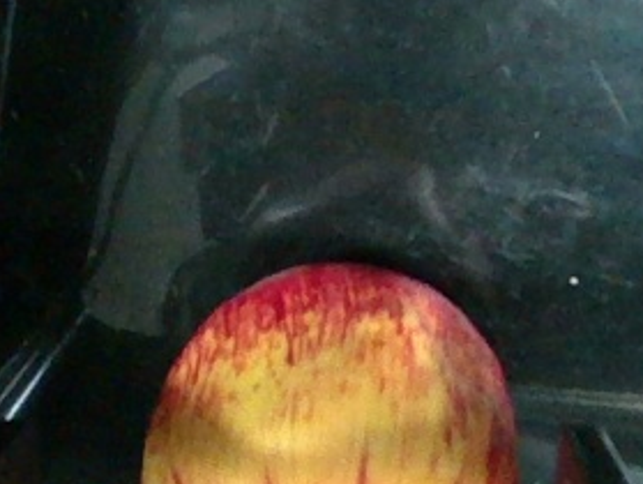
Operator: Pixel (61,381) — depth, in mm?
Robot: about 216 mm
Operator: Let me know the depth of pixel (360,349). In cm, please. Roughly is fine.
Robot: about 15 cm
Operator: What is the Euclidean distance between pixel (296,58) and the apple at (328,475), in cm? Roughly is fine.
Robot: about 8 cm
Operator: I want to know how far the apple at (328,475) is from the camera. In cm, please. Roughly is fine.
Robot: about 14 cm
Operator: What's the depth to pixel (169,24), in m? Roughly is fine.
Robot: about 0.18 m
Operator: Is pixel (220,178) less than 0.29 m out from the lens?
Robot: yep
